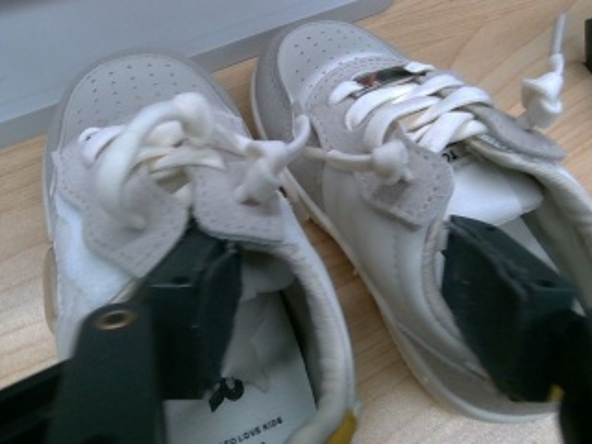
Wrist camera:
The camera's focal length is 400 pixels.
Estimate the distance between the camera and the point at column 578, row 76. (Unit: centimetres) 19.9
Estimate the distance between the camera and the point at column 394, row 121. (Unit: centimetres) 11.0
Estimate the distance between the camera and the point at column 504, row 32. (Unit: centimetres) 20.9
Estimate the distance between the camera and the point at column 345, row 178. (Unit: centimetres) 11.3
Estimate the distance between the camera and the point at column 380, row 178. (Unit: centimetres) 10.0
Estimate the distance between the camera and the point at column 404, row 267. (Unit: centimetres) 9.0
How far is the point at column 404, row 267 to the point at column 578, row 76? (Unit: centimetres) 18.2
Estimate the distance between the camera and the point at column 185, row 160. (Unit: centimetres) 8.6
